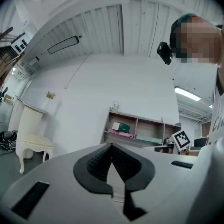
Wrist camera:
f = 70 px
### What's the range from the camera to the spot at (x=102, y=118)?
approx. 84.5 centimeters

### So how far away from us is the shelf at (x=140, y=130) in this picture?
approx. 73.4 centimeters

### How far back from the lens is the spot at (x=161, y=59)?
approx. 117.6 centimeters

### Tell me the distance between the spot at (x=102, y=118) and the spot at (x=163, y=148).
approx. 73.0 centimeters

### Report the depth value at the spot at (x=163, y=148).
approx. 18.8 centimeters

